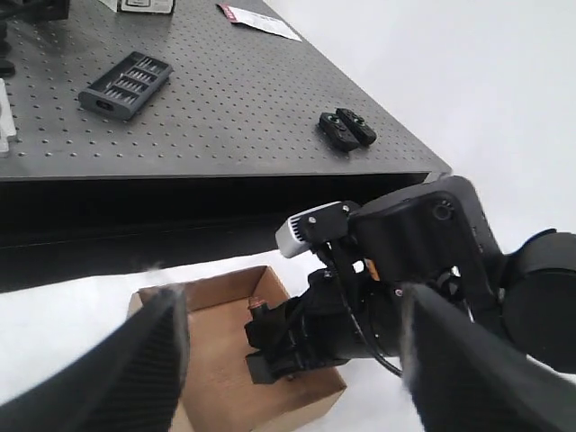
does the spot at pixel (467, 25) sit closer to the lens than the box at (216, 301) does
no
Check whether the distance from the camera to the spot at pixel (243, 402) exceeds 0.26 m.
yes
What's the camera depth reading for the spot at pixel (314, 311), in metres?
roughly 0.351 m
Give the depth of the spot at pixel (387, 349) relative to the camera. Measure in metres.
roughly 0.318 m
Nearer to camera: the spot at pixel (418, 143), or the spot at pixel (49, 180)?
the spot at pixel (49, 180)
